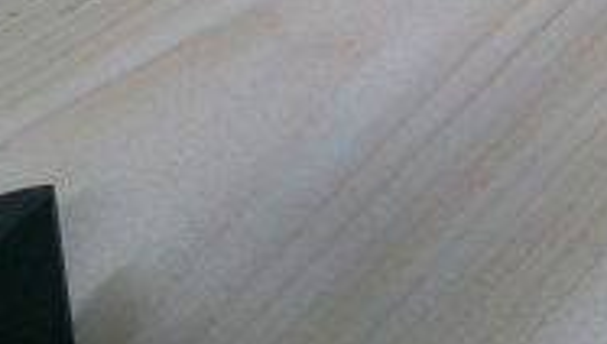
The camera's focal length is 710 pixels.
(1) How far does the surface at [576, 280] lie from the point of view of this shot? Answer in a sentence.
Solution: The range from the camera to the surface at [576, 280] is 10.0 centimeters.
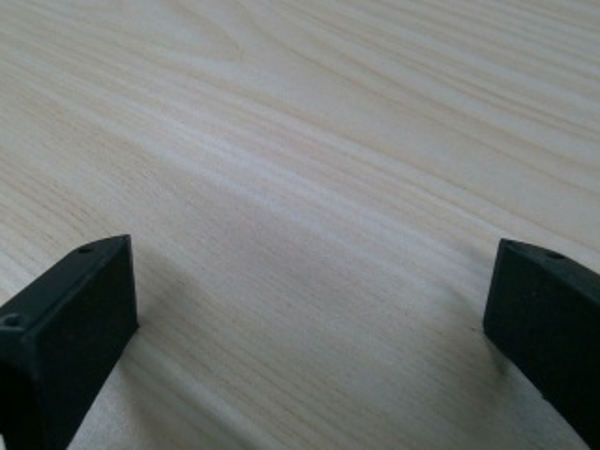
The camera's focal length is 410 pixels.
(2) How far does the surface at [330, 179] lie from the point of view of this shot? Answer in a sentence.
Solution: The range from the camera to the surface at [330, 179] is 12.2 centimeters.
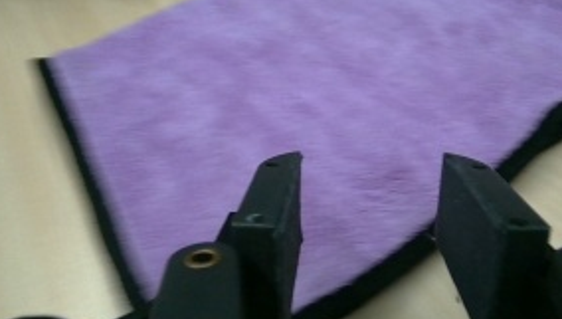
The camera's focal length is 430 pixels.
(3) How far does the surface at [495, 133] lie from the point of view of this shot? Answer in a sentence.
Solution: The range from the camera to the surface at [495, 133] is 17.8 centimeters.
